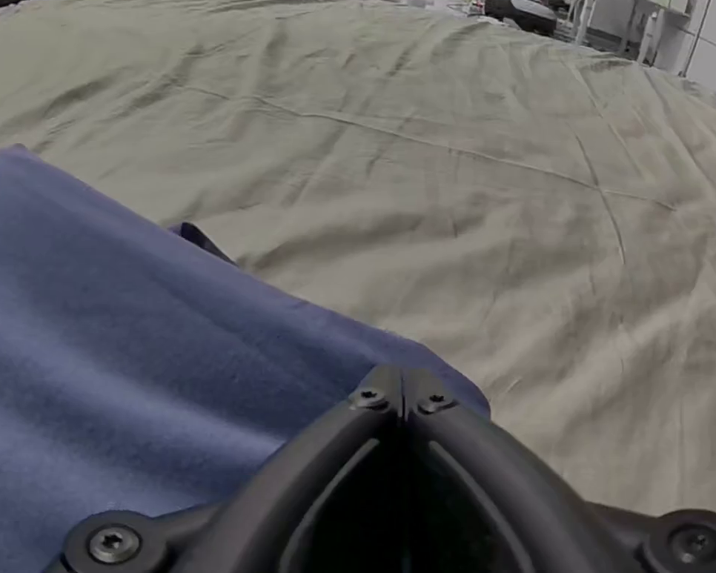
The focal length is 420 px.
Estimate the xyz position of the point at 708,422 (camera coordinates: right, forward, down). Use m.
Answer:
(0.153, 0.143, 0.073)

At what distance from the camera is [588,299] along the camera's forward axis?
0.196 m

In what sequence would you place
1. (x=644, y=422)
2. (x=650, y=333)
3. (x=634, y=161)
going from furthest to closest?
(x=634, y=161) > (x=650, y=333) > (x=644, y=422)

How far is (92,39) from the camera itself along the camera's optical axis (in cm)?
42.5

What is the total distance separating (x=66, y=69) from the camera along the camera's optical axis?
34.2 cm

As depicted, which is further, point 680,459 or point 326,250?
point 326,250

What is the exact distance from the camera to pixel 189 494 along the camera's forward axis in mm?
124

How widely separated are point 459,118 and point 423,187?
13.2cm

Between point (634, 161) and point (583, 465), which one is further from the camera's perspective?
point (634, 161)

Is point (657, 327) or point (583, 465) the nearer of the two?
point (583, 465)

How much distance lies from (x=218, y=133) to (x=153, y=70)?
16.6cm

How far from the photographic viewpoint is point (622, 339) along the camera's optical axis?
0.582ft

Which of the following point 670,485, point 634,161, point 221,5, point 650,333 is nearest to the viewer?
point 670,485

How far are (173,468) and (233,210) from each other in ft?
0.446

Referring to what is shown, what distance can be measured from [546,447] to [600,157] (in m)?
0.287

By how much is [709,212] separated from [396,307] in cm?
30.3

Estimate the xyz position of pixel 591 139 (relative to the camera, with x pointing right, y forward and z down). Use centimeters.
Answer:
(22.6, 34.6, -13.5)

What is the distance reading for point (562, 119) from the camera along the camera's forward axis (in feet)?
1.222

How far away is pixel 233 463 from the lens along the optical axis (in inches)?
5.12

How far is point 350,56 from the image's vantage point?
17.03 inches

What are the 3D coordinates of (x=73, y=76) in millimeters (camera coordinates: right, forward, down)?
(-296, 327, -188)

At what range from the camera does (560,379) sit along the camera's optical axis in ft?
0.531

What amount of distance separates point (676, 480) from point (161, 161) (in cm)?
31.4
